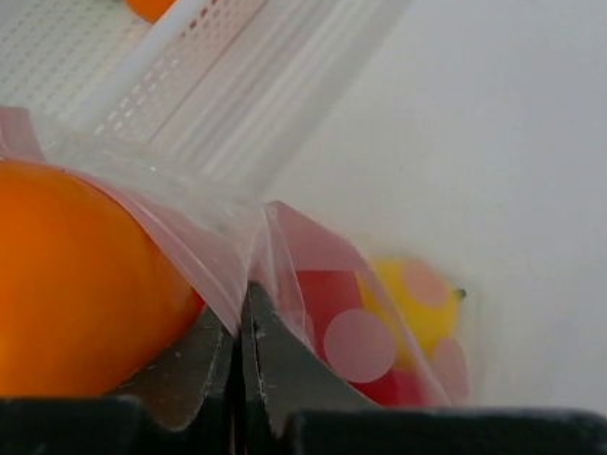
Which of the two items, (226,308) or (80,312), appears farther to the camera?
(226,308)

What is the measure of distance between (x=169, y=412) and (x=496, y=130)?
32.8 centimetres

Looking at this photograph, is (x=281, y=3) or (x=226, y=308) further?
(x=281, y=3)

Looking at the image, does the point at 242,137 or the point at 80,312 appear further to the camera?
the point at 242,137

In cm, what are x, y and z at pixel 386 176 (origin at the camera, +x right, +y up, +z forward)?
(5.1, 3.1, 35.6)

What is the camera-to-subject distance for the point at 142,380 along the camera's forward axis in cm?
8.4

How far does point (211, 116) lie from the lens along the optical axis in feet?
1.28

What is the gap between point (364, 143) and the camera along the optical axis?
0.37 meters

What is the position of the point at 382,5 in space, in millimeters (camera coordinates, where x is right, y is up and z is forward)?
(56, 158, 404)

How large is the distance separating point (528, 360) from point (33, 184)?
0.28 m

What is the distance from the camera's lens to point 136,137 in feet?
1.17

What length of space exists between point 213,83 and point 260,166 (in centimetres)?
7.8

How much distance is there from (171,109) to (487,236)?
218 mm

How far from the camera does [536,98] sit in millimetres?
361

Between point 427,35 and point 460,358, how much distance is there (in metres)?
0.22

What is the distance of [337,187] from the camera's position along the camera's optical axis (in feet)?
1.18

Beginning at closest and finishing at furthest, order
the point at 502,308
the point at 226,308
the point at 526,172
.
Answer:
the point at 226,308 → the point at 502,308 → the point at 526,172

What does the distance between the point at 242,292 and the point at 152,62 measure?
20.8cm

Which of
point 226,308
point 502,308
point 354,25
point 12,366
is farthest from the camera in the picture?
point 354,25

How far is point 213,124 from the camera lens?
0.39m

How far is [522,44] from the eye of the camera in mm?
377

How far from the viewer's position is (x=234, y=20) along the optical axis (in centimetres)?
38.3

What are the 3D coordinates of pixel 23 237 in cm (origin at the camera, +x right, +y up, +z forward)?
(-4.8, -0.2, 9.3)
